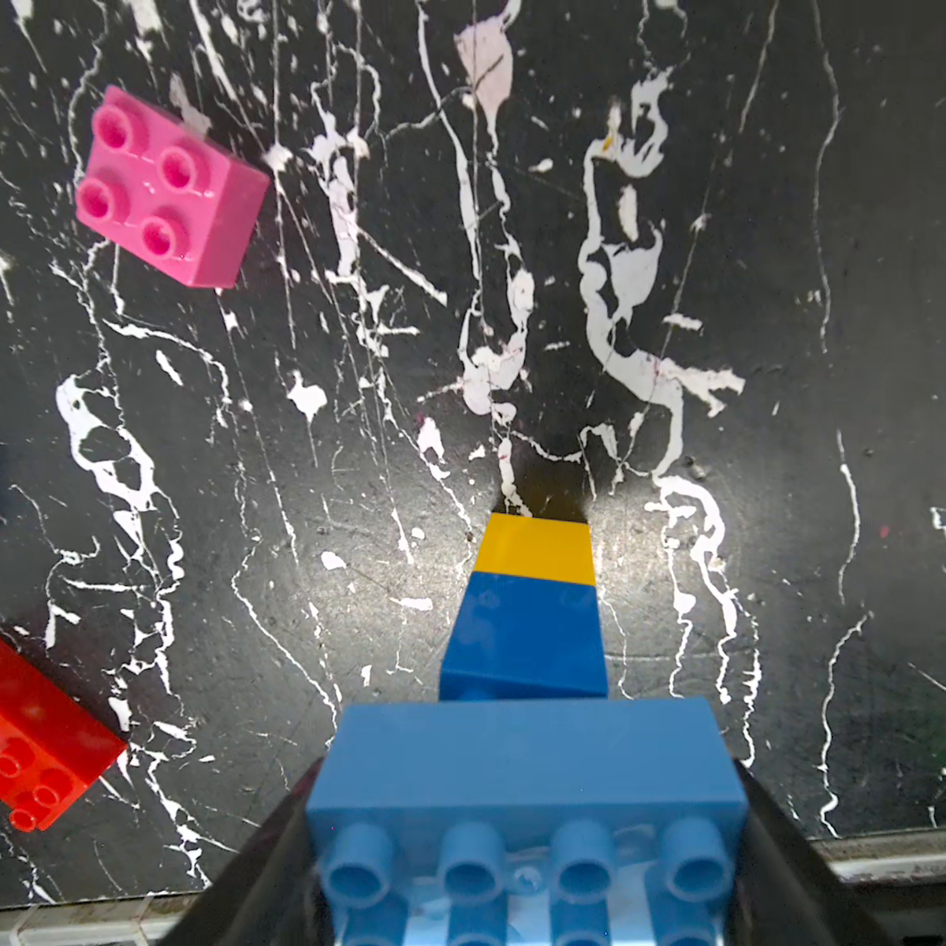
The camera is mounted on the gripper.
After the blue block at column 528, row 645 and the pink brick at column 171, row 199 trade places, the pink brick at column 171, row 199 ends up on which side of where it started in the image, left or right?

Right

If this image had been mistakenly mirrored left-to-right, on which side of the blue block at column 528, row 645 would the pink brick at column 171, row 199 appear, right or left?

Right

